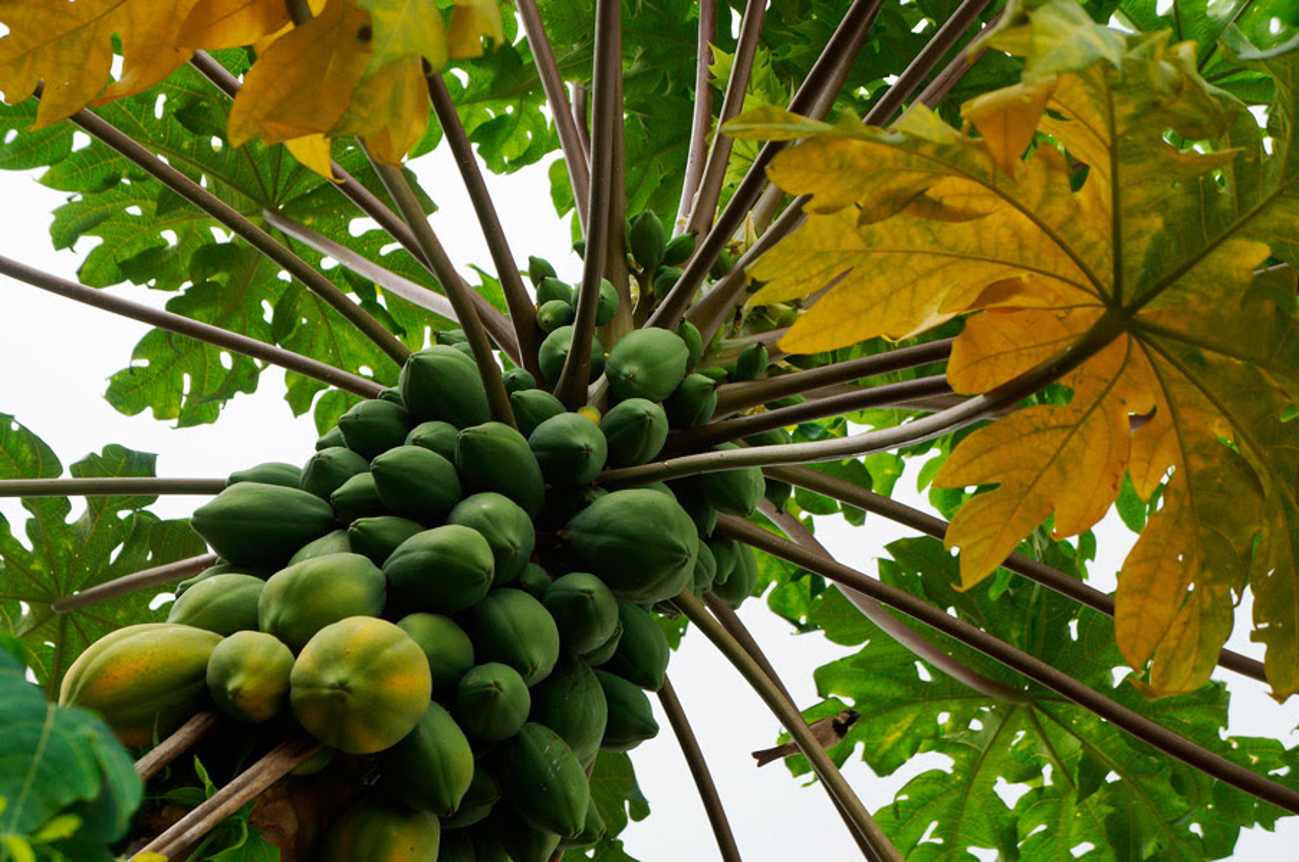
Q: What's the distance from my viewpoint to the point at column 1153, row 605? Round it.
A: 1.9 m
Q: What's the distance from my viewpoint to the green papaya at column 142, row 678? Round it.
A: 1.5 m
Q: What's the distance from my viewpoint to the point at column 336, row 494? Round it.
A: 1.8 m
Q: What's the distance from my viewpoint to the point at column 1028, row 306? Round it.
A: 1.8 m
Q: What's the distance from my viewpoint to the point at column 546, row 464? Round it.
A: 1.9 m
